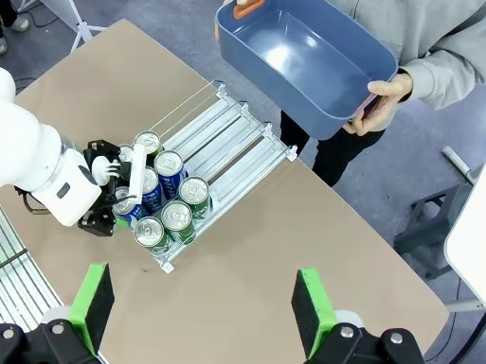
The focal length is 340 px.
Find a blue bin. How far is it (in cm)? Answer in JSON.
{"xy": [313, 60], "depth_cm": 58.6}
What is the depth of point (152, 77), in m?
0.852
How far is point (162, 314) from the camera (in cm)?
64.1
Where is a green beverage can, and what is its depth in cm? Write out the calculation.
Position in the image: (153, 236)
Endpoints: (143, 246), (163, 226)
Apparent span = √((163 − 143)² + (246 − 226)²) = 28 px
Real span ≈ 4.7 cm
Distance = focal length × real span ÷ apparent span = 340 × 4.7 ÷ 28 = 57.1 cm
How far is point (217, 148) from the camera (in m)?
0.756
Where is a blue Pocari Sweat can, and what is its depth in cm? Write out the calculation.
Position in the image: (171, 171)
Endpoints: (159, 178), (184, 169)
Apparent span = √((184 − 159)² + (178 − 169)²) = 27 px
Real span ≈ 4.7 cm
Distance = focal length × real span ÷ apparent span = 340 × 4.7 ÷ 27 = 59.2 cm
